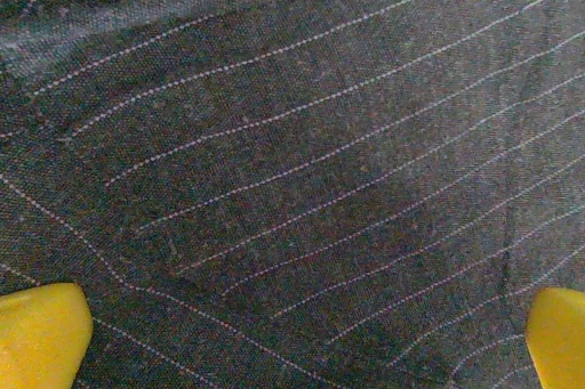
**lateral/vertical alignment correction for the cloth at x=313, y=114**
Jog 2 millimetres right and 34 millimetres up.

**if the hand moves 9 millimetres straight ahead, does it still fall short of the cloth at x=313, y=114**
Yes

